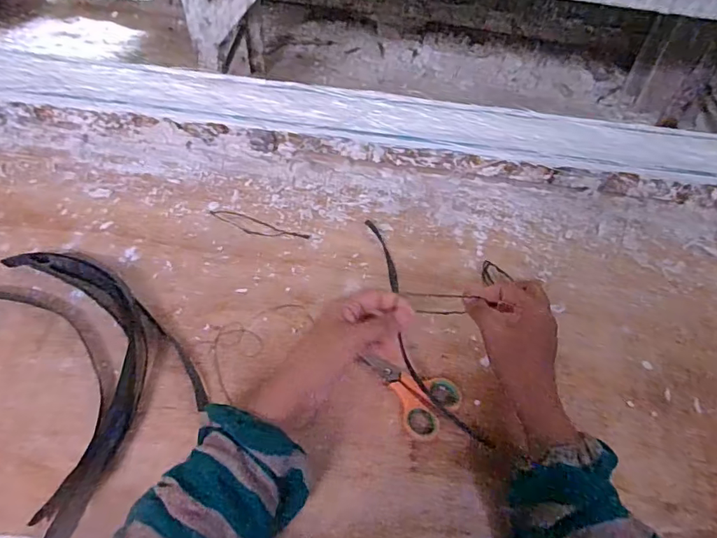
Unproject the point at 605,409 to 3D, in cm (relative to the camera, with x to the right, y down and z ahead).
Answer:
(24.3, 13.8, 47.2)

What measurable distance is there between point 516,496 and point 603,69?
2325mm

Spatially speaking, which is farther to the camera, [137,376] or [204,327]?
[204,327]

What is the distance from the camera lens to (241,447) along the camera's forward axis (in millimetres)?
364

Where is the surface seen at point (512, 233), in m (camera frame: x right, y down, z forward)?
(0.196, -0.045, 0.608)

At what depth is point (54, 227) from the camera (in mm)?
562

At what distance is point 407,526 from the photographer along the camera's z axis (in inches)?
15.94

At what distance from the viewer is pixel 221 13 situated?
139.9 cm

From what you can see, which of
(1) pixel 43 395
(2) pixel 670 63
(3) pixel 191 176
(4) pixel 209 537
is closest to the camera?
(4) pixel 209 537

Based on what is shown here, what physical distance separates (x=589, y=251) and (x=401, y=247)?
9.03 inches

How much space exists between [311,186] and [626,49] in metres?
2.140

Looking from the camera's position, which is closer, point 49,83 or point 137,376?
point 137,376

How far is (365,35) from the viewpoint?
2.204 meters

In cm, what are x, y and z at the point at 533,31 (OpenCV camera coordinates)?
(79.5, -108.1, 216.6)

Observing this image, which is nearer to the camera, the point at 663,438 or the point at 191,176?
the point at 663,438

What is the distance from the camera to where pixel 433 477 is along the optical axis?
0.426 meters

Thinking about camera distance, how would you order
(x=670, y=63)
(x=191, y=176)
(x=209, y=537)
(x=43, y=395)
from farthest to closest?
1. (x=670, y=63)
2. (x=191, y=176)
3. (x=43, y=395)
4. (x=209, y=537)

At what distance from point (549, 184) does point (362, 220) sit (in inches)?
10.71

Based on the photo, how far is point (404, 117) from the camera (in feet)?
2.086

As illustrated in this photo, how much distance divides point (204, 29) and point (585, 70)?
1720 mm

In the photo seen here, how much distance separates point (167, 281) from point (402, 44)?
205.5 centimetres

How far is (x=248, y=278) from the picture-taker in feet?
1.758

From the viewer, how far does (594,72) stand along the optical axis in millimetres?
2207
